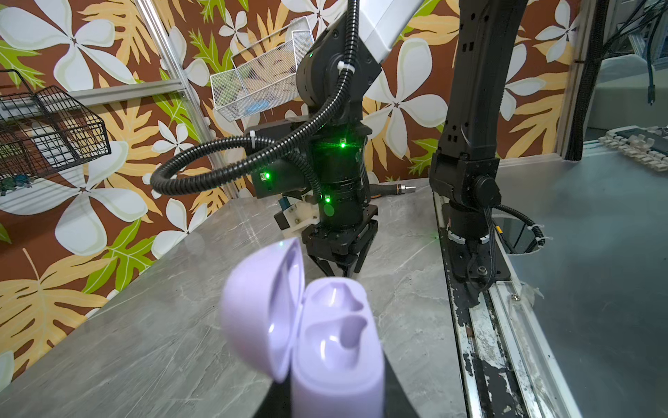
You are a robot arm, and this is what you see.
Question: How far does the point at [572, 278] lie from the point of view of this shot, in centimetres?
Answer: Roughly 30.8 centimetres.

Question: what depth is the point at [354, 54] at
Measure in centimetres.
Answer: 20.1 centimetres from the camera.

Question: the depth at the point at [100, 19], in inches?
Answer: Somewhere near 22.9 inches.

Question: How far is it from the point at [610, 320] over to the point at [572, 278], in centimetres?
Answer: Approximately 5.8 centimetres.

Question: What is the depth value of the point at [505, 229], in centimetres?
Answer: 41.1 centimetres from the camera.

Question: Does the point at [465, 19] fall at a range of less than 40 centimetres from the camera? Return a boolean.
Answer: True

